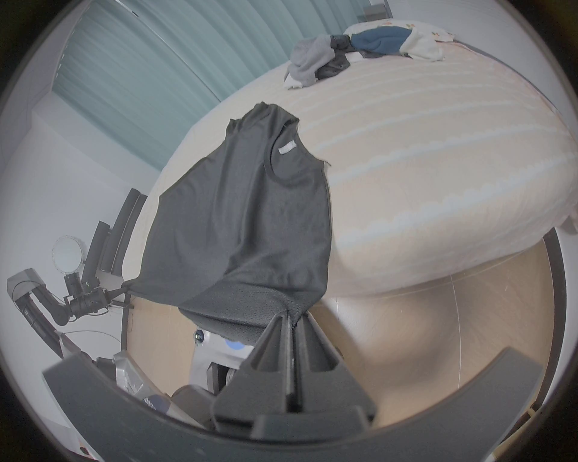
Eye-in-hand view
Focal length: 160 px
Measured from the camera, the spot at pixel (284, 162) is 24.0 cm away.
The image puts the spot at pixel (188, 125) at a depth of 142.1 cm.
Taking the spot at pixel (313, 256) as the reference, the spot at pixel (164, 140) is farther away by 138.3 cm.
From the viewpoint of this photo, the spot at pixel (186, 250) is 27.8 cm away.
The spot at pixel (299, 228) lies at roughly 17.2 cm from the camera.
